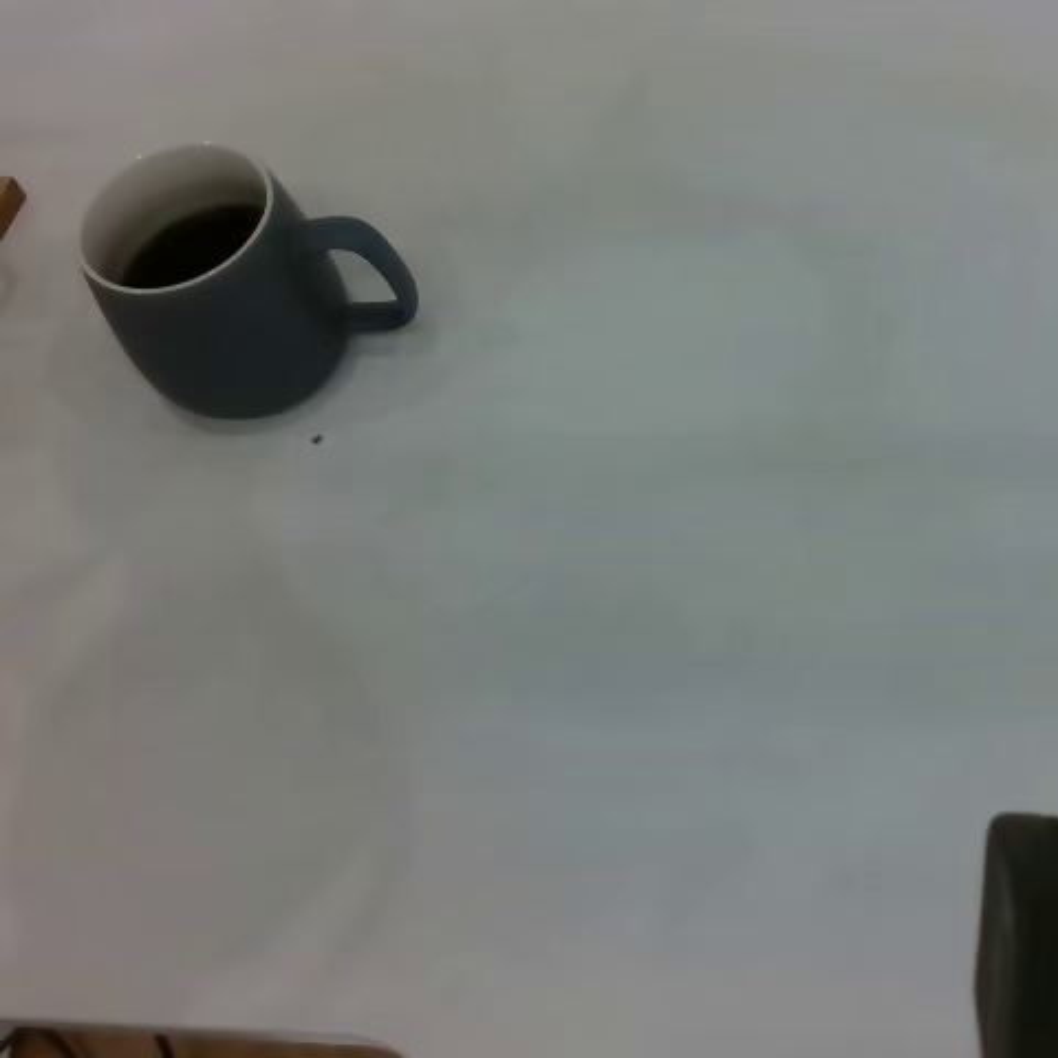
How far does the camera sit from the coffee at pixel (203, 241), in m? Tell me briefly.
The coffee at pixel (203, 241) appears at a camera distance of 0.595 m.
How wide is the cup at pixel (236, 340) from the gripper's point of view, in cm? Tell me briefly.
The cup at pixel (236, 340) is approximately 9.3 cm in width.
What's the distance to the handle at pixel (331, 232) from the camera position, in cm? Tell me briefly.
Looking through the camera, the handle at pixel (331, 232) is about 56.1 cm away.
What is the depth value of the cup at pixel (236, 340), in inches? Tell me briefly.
The cup at pixel (236, 340) is at a depth of 21.8 in.
